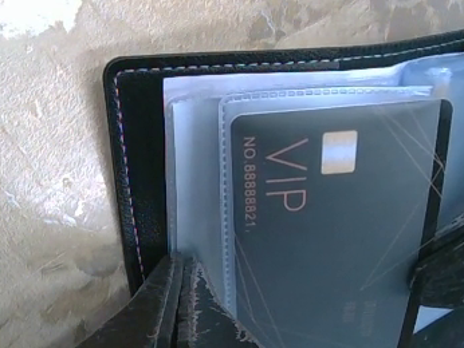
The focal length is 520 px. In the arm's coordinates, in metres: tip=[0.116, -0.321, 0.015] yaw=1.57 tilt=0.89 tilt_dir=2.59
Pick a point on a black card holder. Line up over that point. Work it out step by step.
Black card holder: at (132, 78)
Going straight down, the gripper lands at: (173, 265)
Gap right in the image: about -0.019 m
Gap up in the image: about 0.052 m
Image right, in the arm's axes = (cos(yaw), sin(yaw)) = (cos(1.57), sin(1.57)) = (0.001, 1.000)
Image up, in the arm's axes = (-sin(yaw), cos(yaw)) = (-1.000, 0.001)
Move = gap right * image right + gap up * image up = -0.019 * (0.001, 1.000) + 0.052 * (-1.000, 0.001) = (-0.052, -0.019) m
New position = tip + move = (0.116, -0.321) + (-0.052, -0.019) = (0.064, -0.340) m
Length of the move = sqrt((-0.052)^2 + (-0.019)^2) = 0.055 m
Already lined up (within 0.02 m)? 0.055 >= 0.02, so no
